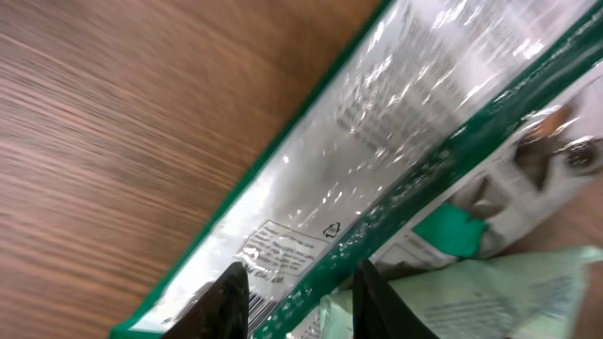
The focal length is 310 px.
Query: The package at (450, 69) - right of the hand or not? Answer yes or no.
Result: yes
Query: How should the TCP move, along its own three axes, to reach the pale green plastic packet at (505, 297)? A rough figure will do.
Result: 0.09 m right / 0.04 m down / 0.03 m forward
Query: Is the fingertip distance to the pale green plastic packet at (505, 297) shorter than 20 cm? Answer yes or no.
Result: yes
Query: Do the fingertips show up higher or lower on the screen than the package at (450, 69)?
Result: lower
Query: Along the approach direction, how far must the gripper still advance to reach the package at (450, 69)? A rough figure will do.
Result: ~0.04 m
